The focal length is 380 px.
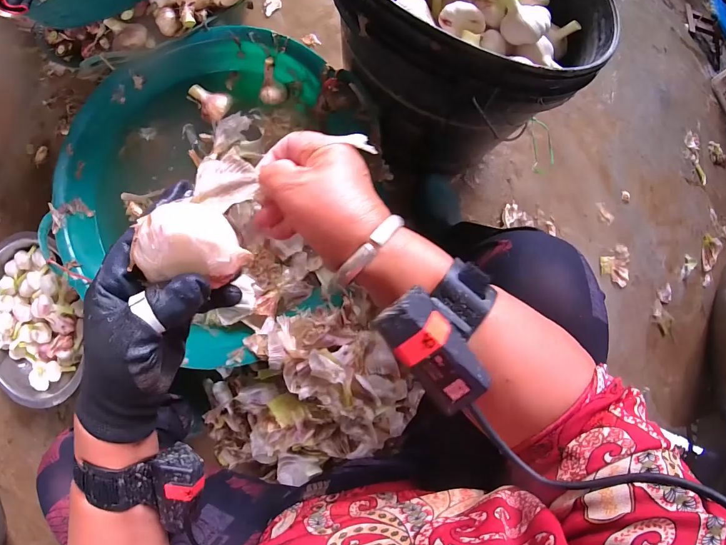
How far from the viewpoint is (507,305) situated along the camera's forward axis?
0.231 meters

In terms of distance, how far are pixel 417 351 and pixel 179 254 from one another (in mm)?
137

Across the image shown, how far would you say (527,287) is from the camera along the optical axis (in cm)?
26.8

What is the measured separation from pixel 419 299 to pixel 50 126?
3.112 ft

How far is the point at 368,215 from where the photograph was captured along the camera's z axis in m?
0.232

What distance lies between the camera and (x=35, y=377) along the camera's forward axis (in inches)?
21.56

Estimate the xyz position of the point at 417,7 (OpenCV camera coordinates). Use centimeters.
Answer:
(8.4, -31.9, 38.7)

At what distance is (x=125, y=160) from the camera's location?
588 millimetres

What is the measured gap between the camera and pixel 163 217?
18.9 centimetres

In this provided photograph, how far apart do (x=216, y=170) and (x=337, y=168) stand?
0.087 meters

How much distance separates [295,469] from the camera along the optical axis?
1.986 feet

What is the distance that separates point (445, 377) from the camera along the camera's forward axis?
0.193 metres

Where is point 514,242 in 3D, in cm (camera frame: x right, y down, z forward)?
(13.3, -2.6, 31.7)

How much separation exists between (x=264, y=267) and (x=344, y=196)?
0.386 metres

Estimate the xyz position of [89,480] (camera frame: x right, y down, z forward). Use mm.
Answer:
(-175, 142, 180)

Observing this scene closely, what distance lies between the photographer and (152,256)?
0.191m
